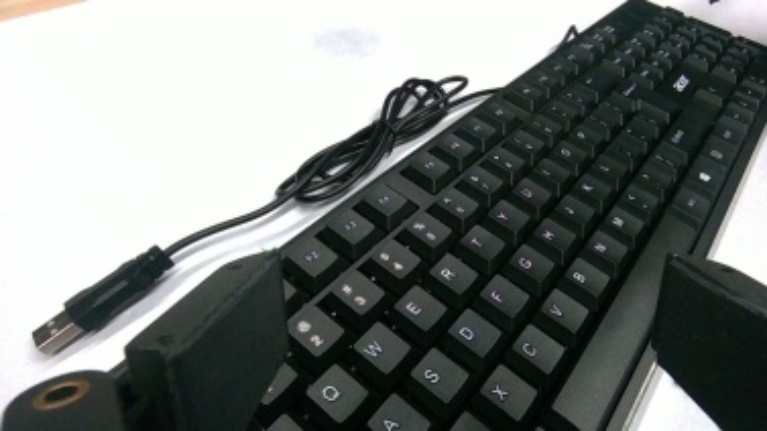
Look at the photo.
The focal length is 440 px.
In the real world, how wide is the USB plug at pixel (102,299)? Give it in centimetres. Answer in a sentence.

I'd put it at 1.2 cm.

